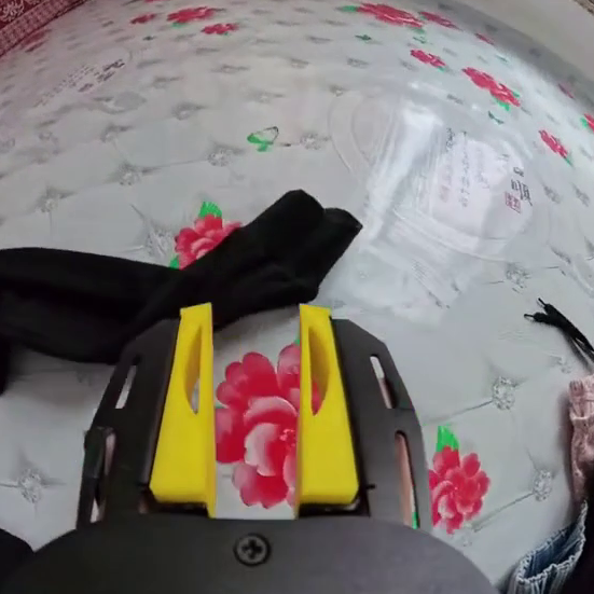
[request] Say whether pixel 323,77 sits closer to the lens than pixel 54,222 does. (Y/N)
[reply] N.
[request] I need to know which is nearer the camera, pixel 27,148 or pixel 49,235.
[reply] pixel 49,235
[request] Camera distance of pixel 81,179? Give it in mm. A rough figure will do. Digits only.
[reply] 345
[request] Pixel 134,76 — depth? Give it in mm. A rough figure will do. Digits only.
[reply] 464
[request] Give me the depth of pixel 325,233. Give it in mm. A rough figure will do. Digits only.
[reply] 305
